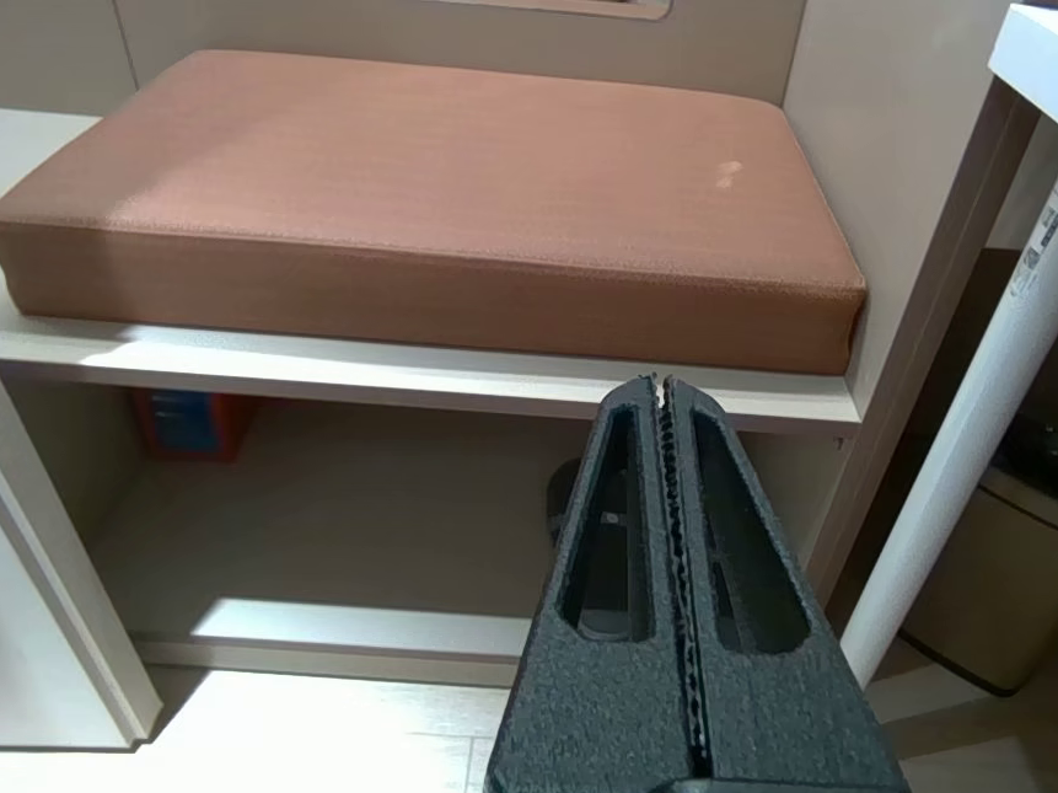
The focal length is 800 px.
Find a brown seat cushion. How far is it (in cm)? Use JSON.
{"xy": [307, 194], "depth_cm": 63.4}
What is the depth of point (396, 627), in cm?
86.4
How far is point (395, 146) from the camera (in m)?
0.717
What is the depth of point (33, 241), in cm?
59.8
